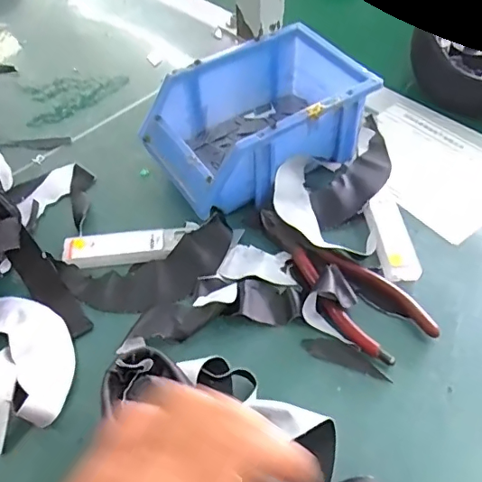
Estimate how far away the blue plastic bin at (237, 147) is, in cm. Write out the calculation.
Endpoints: (173, 183), (380, 77)
True span ≈ 20.4 cm
Span in pixels = √((380 − 173)² + (183 − 77)²) = 233 px
Focal length ≈ 500 px
Distance from the camera = focal length × true span ÷ span in pixels = 500 × 20.4 ÷ 233 = 43.8 cm
